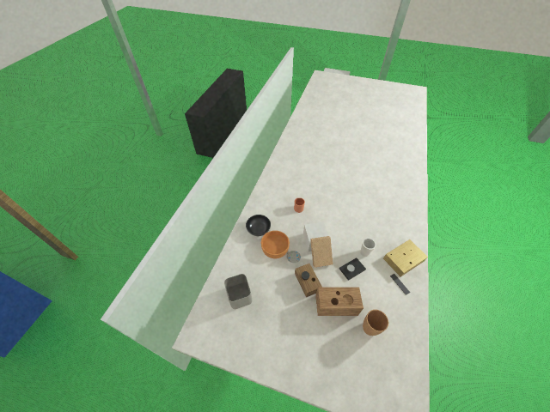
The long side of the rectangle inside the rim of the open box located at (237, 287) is 80 mm.
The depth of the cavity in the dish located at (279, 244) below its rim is 26 mm.
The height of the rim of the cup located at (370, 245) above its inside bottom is 66 mm.
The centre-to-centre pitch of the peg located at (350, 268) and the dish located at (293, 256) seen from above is 210 mm.
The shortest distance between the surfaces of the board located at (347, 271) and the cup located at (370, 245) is 27 mm.
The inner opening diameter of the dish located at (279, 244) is 101 mm.
